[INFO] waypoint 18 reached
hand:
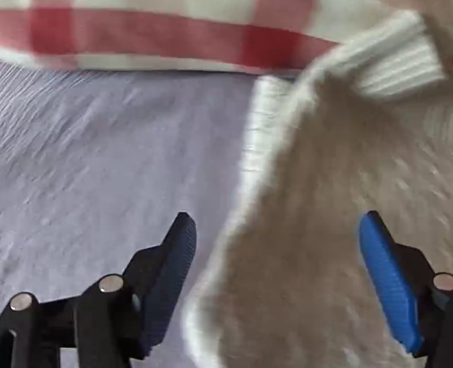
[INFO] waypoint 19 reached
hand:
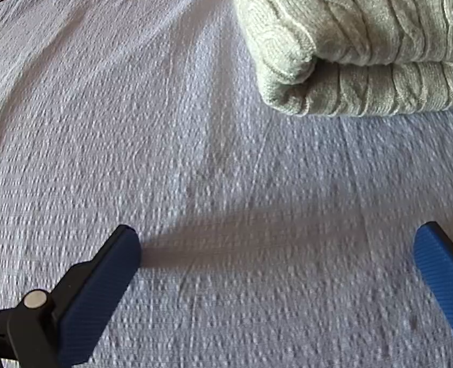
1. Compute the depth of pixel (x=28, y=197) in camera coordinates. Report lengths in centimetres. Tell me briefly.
Maybe 13.5 cm.
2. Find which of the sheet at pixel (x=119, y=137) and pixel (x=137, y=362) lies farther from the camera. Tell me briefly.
The sheet at pixel (x=119, y=137), by depth.
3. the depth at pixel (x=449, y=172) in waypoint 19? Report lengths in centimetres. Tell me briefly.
11.2 cm or so.
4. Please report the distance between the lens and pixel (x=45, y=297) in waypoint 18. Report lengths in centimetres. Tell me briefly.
13.8 cm or so.
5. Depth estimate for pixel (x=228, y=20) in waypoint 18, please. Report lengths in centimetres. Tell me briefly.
Looks like 15.3 cm.
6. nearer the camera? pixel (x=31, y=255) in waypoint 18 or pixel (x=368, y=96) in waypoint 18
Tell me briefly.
Pretty sure it's pixel (x=31, y=255) in waypoint 18.
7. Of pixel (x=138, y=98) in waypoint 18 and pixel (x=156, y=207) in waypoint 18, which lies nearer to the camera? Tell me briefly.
Pixel (x=156, y=207) in waypoint 18 is nearer.
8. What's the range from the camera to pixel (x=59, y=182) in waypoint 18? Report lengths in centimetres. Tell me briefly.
Close to 16.6 cm.
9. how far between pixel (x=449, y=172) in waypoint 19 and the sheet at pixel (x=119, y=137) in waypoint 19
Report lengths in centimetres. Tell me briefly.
I get 14.4 cm.
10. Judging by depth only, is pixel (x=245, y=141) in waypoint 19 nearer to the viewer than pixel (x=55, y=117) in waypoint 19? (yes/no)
yes
